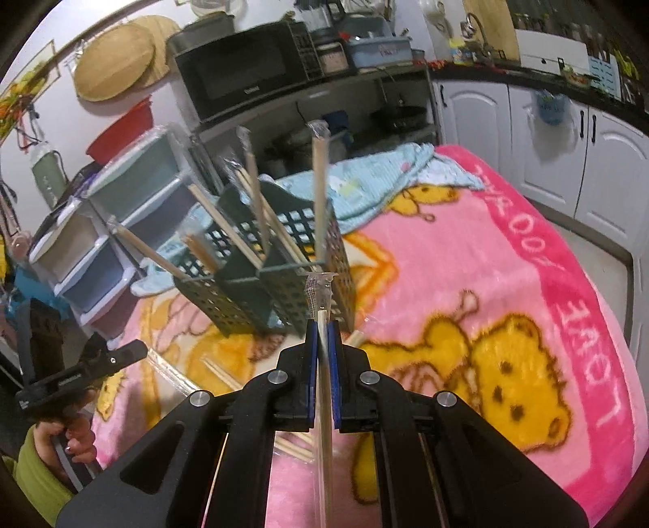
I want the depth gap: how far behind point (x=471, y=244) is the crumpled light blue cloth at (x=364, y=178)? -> 15.6 centimetres.
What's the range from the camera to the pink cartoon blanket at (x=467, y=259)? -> 27.0 centimetres.
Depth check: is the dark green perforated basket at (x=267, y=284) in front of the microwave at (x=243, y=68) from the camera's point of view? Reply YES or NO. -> YES.
